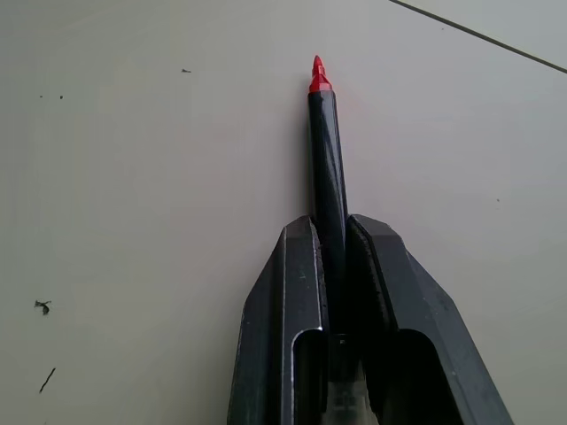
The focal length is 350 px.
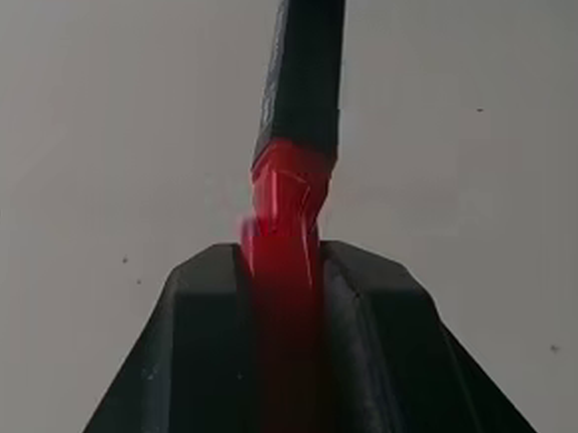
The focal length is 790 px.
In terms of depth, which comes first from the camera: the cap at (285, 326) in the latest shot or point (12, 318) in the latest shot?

the cap at (285, 326) in the latest shot

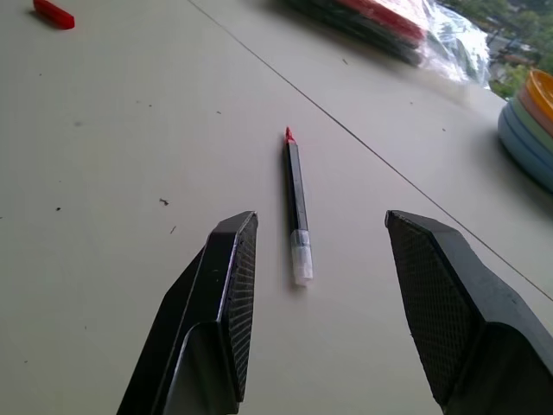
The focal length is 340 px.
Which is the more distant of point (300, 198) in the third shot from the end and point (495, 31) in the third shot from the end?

point (495, 31) in the third shot from the end

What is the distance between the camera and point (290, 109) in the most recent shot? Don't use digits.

thirty centimetres

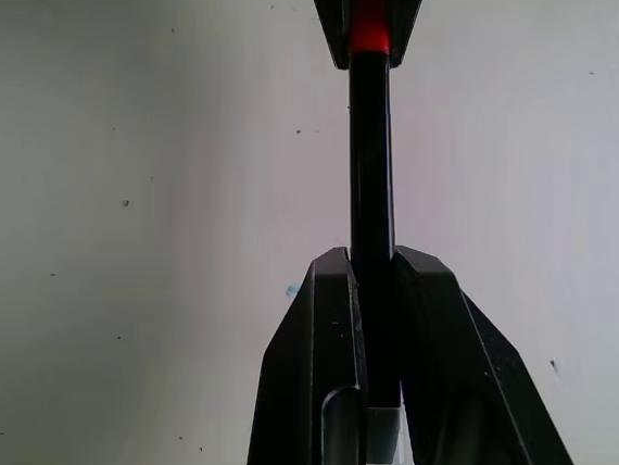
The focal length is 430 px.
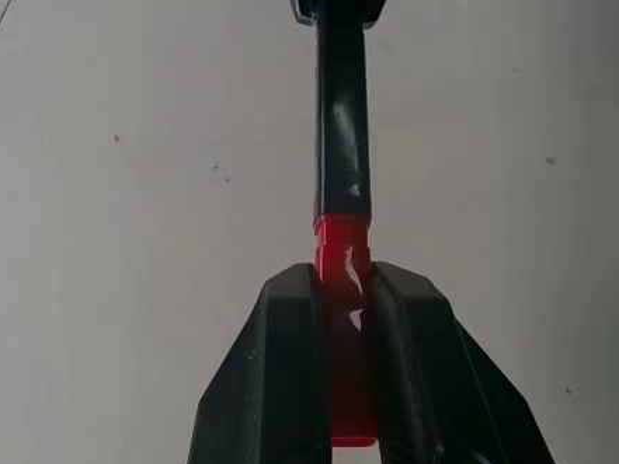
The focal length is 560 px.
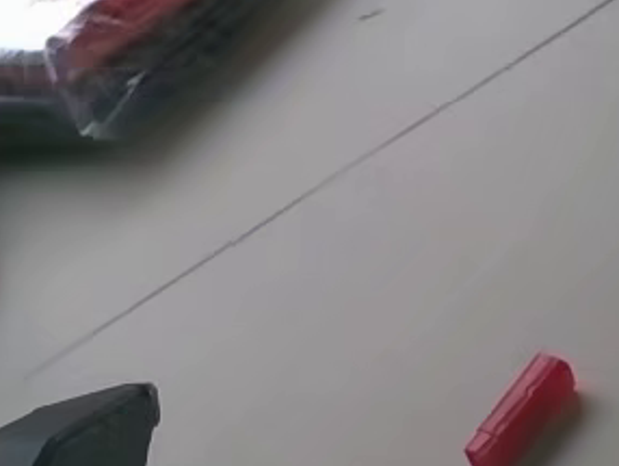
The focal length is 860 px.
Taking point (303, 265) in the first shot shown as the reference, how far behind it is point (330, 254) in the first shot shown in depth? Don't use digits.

two centimetres

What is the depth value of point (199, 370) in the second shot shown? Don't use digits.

seven centimetres

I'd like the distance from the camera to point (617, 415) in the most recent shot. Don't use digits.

eighteen centimetres

